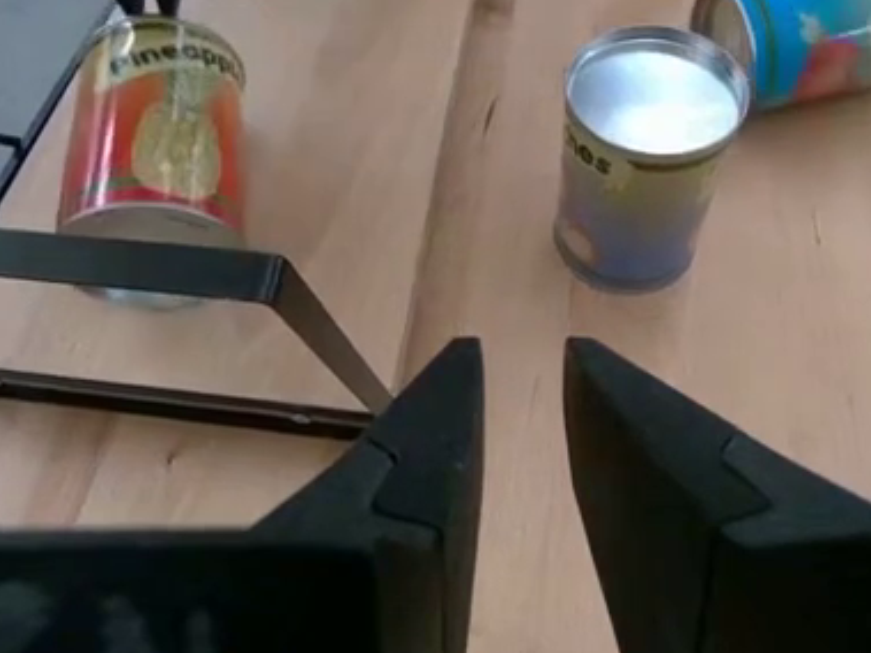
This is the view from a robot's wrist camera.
The sideways correction needed to align the end effector with the orange-labelled can near (x=152, y=164) is 121 mm to the left.
Projected onto the approach axis, the distance from the fingertips to the orange-labelled can near (x=152, y=164) comes to 166 mm.
The blue-labelled can near (x=653, y=81) lies roughly 203 mm from the fingertips.
